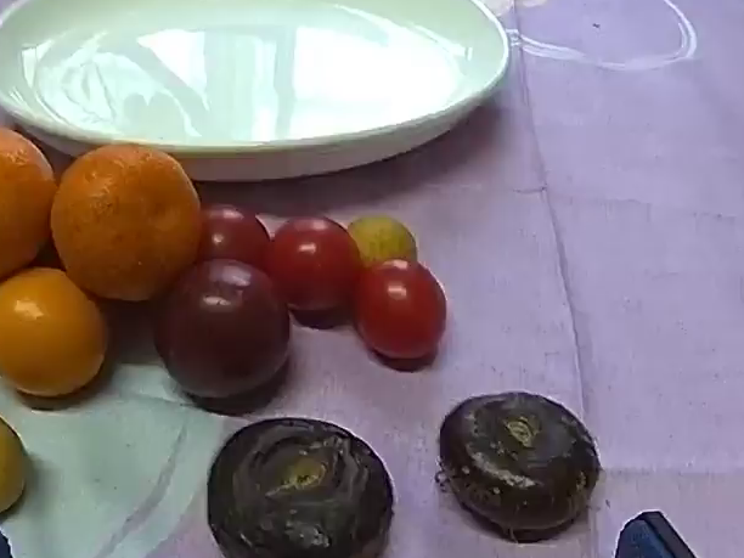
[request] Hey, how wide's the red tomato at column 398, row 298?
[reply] 2.7 centimeters
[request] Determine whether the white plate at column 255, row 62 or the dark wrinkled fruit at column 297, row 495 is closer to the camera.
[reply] the dark wrinkled fruit
